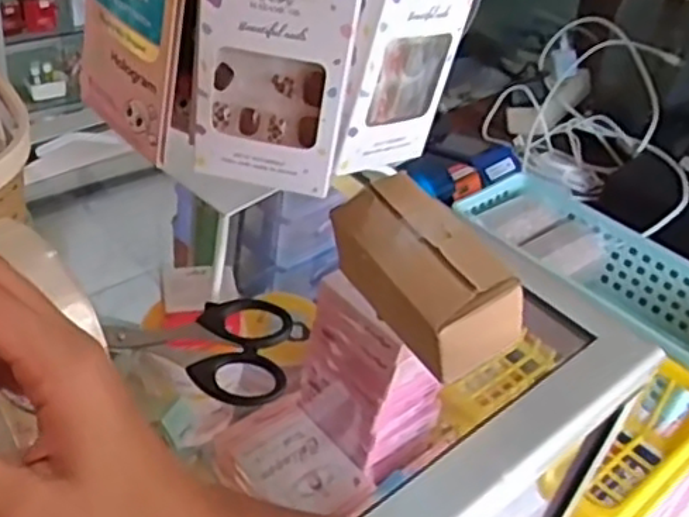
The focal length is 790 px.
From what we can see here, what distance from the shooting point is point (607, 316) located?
767mm

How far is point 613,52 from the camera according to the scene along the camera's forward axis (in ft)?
3.77

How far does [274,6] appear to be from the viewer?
333 mm

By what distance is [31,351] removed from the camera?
0.25m

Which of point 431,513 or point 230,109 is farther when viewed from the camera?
point 431,513

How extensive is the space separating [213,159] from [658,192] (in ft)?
2.60

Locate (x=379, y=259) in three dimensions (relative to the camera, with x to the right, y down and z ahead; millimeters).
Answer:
(18, 0, 418)

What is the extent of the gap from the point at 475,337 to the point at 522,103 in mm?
788

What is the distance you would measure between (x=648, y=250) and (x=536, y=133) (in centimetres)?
31.0

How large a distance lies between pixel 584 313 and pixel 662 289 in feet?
0.40

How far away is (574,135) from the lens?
1129 mm

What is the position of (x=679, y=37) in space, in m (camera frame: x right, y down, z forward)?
(0.470, -0.314, 1.149)

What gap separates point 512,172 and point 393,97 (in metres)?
0.59

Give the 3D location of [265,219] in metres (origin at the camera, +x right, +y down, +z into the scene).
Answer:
(-0.074, -0.037, 0.738)

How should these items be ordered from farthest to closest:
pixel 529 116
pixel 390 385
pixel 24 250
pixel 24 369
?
pixel 529 116
pixel 390 385
pixel 24 250
pixel 24 369

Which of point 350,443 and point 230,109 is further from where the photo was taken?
point 350,443

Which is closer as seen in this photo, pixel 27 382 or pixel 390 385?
pixel 27 382

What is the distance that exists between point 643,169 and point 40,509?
0.97 m

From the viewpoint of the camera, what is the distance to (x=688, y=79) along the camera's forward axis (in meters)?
1.10

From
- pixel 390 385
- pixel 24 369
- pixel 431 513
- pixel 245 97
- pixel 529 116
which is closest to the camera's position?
pixel 24 369

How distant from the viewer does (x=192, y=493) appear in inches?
10.79

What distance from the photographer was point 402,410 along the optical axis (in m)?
0.59

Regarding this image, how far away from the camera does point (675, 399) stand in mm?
762
